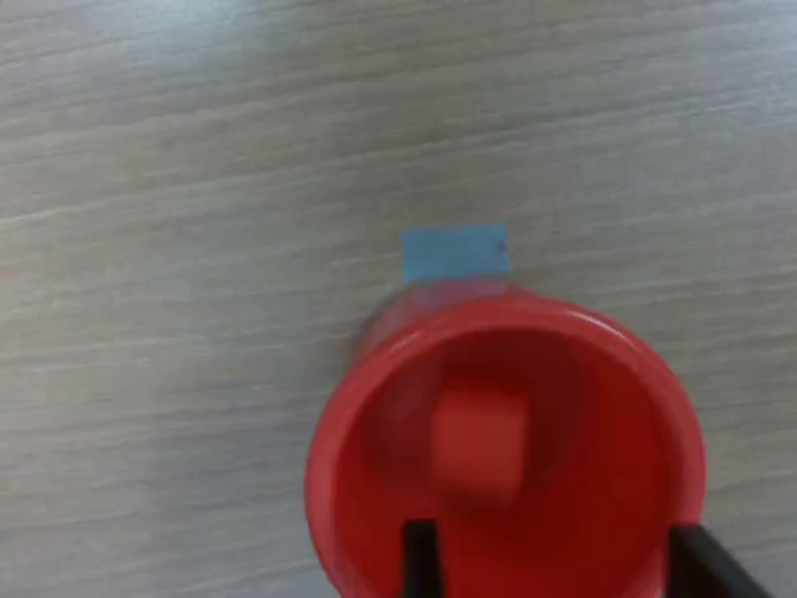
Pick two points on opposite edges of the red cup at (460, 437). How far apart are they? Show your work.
Real size ≈ 9.1 cm
Opposite edges: (314, 437), (700, 437)
Size in the image = 700 − 314 = 386 px
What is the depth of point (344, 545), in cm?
18.6
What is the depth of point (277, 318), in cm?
24.5
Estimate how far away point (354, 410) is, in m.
0.17
